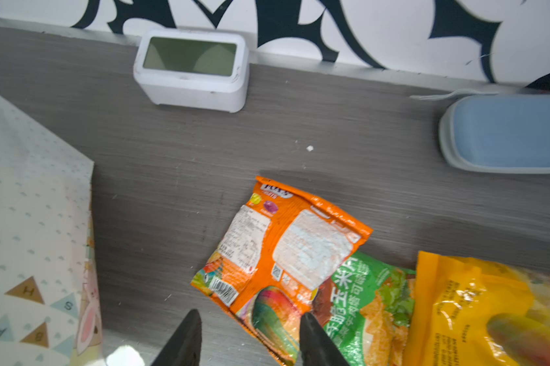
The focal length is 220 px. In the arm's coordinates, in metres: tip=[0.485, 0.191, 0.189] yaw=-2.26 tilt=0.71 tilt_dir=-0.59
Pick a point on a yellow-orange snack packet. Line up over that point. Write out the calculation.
Yellow-orange snack packet: pixel (291, 237)
Going straight down, the gripper lands at: (260, 283)
Error right in the picture ≈ 0.032 m
Error up in the picture ≈ 0.042 m
Picture right, in the arm's axes = (cos(yaw), sin(yaw)) = (cos(-2.26), sin(-2.26)) = (-0.636, -0.772)
Picture up, in the arm's axes = (-sin(yaw), cos(yaw)) = (0.772, -0.636)
Move = error right × picture right + error up × picture up = 0.032 × (-0.636, -0.772) + 0.042 × (0.772, -0.636) = (0.012, -0.051) m
New position = tip + move = (0.485, 0.191) + (0.012, -0.051) = (0.497, 0.140) m
Distance to move = √(0.012² + (-0.051)²) = 0.052 m
Already lined up (within 0.02 m)? 0.052 ≥ 0.02, so no
